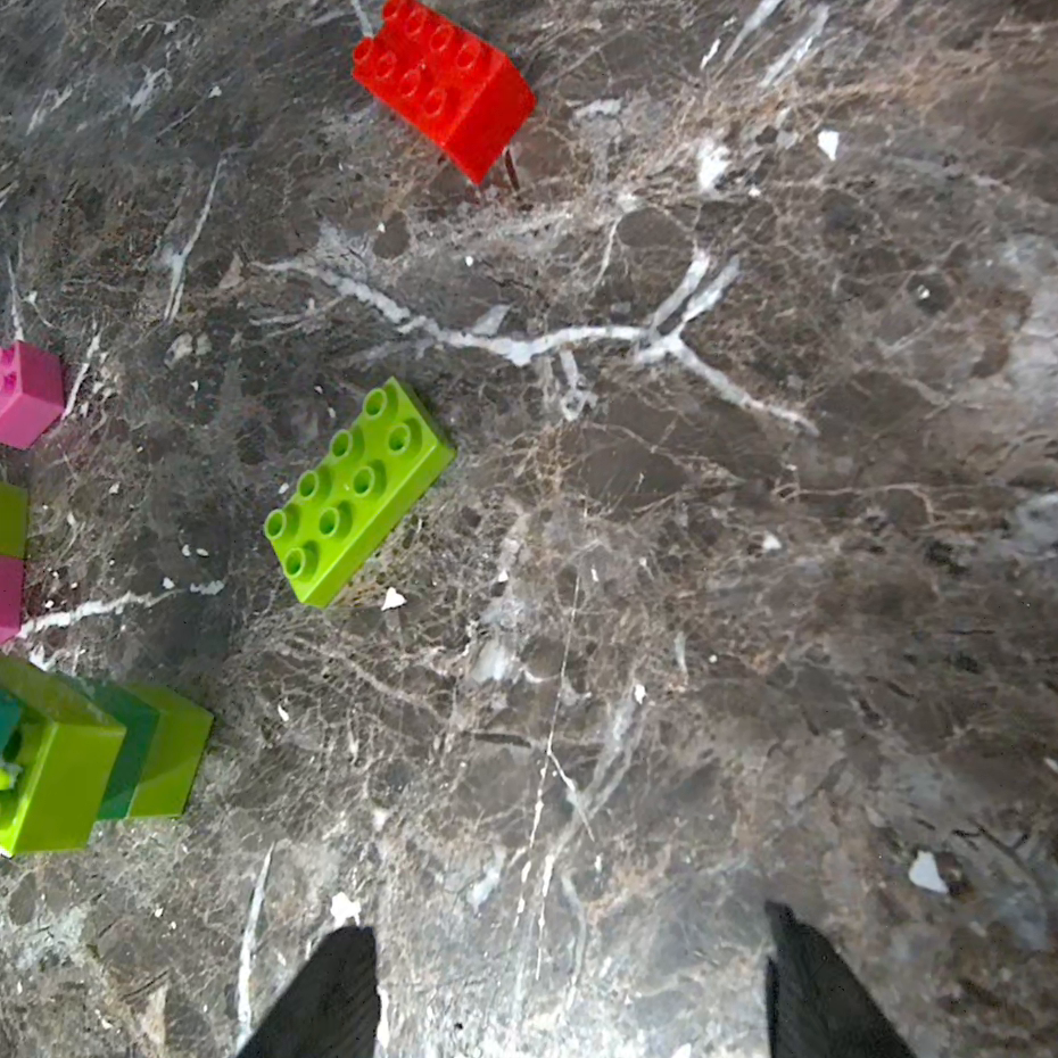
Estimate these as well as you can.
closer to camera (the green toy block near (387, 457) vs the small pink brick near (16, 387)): The green toy block
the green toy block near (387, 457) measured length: 0.063 metres
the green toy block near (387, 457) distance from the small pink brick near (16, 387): 0.219 metres
